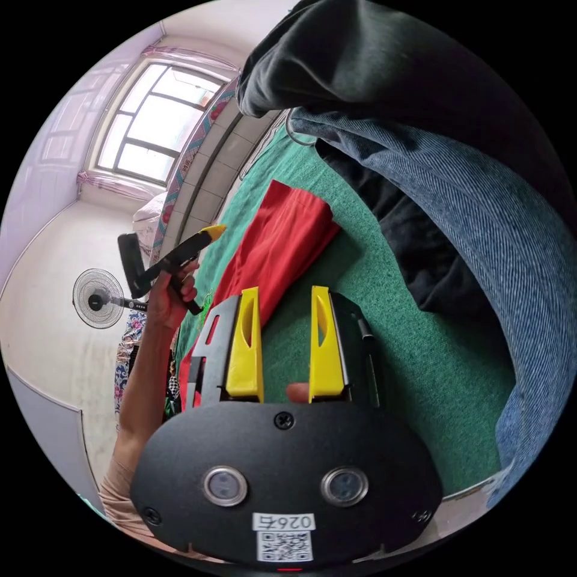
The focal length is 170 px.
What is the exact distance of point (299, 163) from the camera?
0.295m

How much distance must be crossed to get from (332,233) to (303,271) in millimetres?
61

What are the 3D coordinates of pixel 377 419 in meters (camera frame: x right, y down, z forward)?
(0.029, 0.042, 0.043)

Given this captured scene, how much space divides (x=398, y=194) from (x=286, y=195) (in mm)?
211

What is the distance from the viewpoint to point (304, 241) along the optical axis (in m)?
0.199

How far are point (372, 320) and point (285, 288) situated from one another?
0.118 metres

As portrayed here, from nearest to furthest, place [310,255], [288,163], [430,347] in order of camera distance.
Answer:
[430,347] → [310,255] → [288,163]

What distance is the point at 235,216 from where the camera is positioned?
0.508 meters

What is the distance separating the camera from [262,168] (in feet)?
1.410

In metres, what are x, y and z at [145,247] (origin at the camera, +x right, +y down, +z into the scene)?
(-2.316, -0.731, 2.059)

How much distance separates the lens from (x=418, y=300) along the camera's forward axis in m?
0.099

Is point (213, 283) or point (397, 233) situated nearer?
point (397, 233)

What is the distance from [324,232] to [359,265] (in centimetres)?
6.3

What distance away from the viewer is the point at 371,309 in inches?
5.89

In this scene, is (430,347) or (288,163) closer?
(430,347)

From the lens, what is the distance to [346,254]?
183 mm

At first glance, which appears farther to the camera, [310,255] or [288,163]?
[288,163]

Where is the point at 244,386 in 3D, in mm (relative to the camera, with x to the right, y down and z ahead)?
(-19, 38, 62)

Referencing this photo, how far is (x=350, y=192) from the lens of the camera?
189 mm

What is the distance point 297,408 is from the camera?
4.9cm

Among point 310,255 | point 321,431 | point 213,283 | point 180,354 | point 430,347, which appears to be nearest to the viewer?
point 321,431

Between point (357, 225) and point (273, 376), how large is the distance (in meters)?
0.229
